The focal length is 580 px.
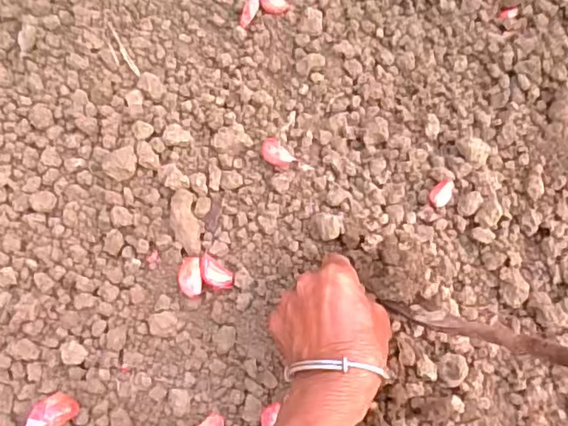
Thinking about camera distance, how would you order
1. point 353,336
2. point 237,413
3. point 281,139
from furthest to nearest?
1. point 281,139
2. point 237,413
3. point 353,336

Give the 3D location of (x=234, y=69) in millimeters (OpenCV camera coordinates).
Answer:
(-45, -131, 528)

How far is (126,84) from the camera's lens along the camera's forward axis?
1.731 ft

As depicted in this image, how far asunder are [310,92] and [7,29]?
0.30 meters

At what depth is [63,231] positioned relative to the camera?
48.9 cm

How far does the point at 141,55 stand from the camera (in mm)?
535

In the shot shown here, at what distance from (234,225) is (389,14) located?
0.816 ft

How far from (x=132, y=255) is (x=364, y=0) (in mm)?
319

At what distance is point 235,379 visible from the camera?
0.46 meters

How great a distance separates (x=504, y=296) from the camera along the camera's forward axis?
0.46 m

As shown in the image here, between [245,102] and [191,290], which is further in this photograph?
[245,102]

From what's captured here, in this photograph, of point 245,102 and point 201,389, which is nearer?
point 201,389

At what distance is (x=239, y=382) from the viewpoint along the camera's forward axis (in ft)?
1.49

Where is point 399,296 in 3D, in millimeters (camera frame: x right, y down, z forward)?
(83, 61, 418)

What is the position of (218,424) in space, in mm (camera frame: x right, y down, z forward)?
(-48, 157, 428)

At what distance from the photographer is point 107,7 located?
1.810ft

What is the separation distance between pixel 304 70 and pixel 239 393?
11.20 inches

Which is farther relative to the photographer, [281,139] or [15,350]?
[281,139]

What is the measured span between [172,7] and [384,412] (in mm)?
405

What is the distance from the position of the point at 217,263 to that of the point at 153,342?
0.267 ft

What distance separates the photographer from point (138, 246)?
0.48m

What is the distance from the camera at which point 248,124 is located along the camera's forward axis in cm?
51.2

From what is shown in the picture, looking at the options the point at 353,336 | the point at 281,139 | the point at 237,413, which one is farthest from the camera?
the point at 281,139
